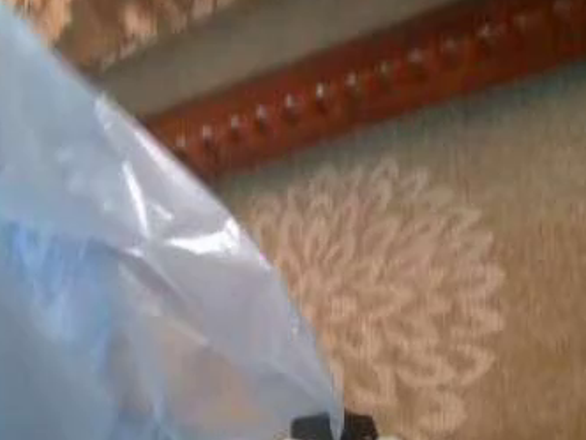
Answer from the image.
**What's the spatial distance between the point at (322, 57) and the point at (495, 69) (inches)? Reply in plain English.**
My estimate is 7.9 in.

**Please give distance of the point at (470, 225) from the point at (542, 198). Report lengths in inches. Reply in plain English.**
About 3.2 in apart.

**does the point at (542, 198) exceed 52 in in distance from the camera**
no

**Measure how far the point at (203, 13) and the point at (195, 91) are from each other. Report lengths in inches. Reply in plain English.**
approx 5.8 in

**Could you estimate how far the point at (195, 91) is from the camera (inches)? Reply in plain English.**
Roughly 29.6 in.

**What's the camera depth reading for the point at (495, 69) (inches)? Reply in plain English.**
I'd estimate 25.9 in.

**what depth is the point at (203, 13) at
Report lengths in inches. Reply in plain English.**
The depth is 24.1 in.

